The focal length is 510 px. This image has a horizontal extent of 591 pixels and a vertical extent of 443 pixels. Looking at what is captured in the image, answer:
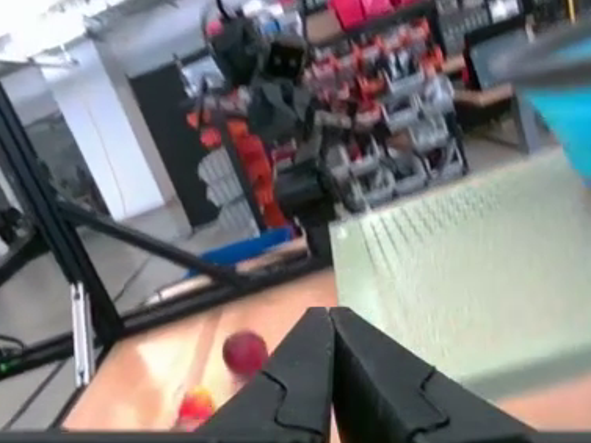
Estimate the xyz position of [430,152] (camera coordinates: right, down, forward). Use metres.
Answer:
(0.597, -0.305, 2.296)

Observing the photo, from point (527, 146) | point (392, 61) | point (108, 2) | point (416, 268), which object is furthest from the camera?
point (108, 2)

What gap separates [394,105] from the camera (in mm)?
2239

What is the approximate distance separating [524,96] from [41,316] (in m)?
4.288

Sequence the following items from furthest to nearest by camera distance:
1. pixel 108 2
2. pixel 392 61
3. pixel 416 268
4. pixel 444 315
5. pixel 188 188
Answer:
pixel 108 2
pixel 188 188
pixel 392 61
pixel 416 268
pixel 444 315

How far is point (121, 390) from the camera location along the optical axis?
0.608 meters

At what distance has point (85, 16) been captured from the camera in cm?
487.5

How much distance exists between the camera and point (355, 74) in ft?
7.358

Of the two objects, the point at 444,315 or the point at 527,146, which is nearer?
the point at 444,315

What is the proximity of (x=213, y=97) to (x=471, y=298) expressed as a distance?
420 millimetres

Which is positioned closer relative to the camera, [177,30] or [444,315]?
[444,315]

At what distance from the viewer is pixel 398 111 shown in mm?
2244

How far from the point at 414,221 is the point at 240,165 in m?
2.443

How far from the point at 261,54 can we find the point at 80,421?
479mm

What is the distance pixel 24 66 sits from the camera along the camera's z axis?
4884mm

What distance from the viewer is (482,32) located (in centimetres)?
213.6

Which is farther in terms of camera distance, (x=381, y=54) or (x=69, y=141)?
(x=69, y=141)

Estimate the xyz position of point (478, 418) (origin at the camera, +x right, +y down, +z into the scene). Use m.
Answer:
(0.022, 0.024, 0.060)

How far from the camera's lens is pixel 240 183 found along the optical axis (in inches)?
109.14

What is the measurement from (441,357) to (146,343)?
612mm

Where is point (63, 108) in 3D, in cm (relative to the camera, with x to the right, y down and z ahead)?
(-232.1, -112.3, 499.8)

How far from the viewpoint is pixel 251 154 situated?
8.913ft

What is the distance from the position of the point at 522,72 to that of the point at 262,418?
9.23 inches
